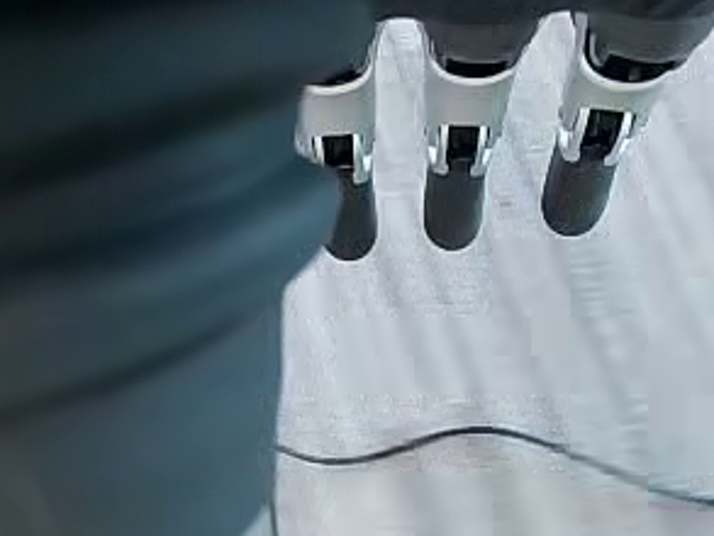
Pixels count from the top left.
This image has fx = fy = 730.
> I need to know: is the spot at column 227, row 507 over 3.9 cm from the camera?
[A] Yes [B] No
A
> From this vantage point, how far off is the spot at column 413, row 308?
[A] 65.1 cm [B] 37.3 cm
A
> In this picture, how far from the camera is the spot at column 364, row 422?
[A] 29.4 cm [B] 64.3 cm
B
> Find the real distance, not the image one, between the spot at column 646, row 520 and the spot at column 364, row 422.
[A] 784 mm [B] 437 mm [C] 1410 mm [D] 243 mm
D
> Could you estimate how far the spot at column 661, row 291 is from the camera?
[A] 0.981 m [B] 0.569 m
B
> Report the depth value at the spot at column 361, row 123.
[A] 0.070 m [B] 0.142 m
B
